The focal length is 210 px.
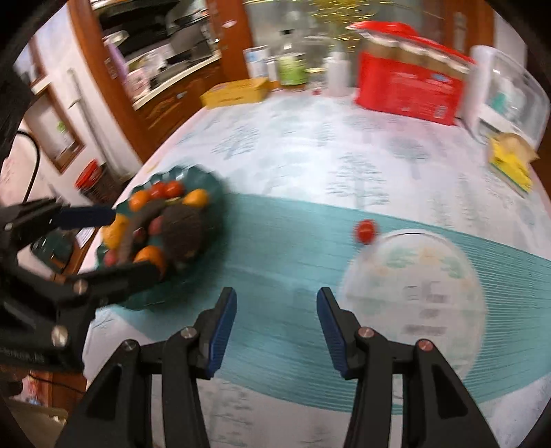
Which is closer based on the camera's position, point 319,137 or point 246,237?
point 246,237

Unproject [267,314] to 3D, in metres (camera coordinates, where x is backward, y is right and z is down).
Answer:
(-0.202, -0.009, 0.077)

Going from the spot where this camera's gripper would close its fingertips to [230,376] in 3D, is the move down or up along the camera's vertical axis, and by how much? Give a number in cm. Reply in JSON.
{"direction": "down", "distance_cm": 10.0}

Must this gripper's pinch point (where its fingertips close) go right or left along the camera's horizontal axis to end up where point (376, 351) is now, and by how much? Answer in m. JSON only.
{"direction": "right", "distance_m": 0.037}

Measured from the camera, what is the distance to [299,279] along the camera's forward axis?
0.217 meters

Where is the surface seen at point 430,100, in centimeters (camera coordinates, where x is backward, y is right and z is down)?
(-30.8, 35.4, -31.6)

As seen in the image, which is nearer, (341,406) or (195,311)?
(341,406)

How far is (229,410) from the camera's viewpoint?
0.151 meters

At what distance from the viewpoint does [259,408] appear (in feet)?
0.494

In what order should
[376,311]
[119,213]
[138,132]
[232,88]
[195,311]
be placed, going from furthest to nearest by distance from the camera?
[138,132] → [232,88] → [119,213] → [195,311] → [376,311]

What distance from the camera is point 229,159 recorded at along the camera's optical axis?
34.5 cm

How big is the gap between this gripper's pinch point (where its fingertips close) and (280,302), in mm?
83

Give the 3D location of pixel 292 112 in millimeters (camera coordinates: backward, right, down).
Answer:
(-417, 36, -283)

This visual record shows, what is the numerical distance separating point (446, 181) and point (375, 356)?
34.3 centimetres

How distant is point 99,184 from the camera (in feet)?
2.828

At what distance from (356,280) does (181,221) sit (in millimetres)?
197

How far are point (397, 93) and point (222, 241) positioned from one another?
469mm

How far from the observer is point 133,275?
81 millimetres

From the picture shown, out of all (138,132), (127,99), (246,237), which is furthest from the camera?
(138,132)

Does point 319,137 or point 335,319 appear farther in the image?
point 319,137

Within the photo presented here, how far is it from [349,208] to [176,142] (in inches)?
16.74

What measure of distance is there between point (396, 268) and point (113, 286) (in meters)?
0.245

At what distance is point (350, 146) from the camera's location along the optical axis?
323mm

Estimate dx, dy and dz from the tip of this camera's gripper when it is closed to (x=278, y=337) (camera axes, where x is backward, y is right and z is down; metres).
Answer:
(-0.059, 0.001, 0.060)

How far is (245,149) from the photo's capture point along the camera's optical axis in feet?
1.168

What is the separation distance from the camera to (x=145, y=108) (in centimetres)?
92.9

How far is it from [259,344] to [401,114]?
54.0 cm
